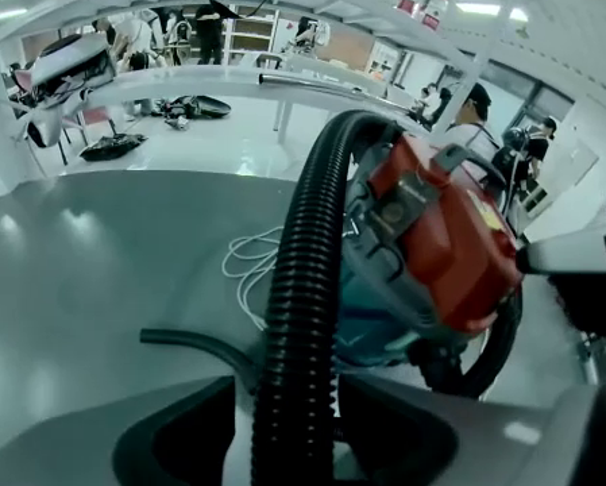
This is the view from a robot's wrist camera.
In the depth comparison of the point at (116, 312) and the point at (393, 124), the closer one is the point at (393, 124).
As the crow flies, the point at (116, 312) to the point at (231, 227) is 0.41 m.
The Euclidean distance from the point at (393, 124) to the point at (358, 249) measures 0.23 m.
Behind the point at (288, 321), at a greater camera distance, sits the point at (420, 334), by 0.13 m.
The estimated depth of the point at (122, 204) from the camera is 0.57 m.
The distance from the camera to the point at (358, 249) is 0.24 m.
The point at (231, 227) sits 0.63 m from the camera.
